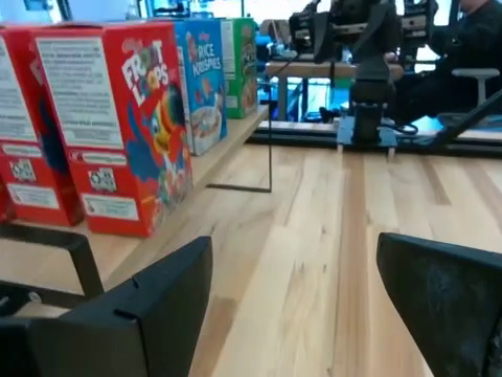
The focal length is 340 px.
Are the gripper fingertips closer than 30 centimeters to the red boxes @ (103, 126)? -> Yes.
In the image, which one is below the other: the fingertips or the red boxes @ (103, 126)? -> The fingertips.
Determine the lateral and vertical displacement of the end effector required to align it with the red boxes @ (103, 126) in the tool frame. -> 9.3 centimeters left / 2.8 centimeters up.
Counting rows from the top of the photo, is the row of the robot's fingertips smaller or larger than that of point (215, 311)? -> Smaller.
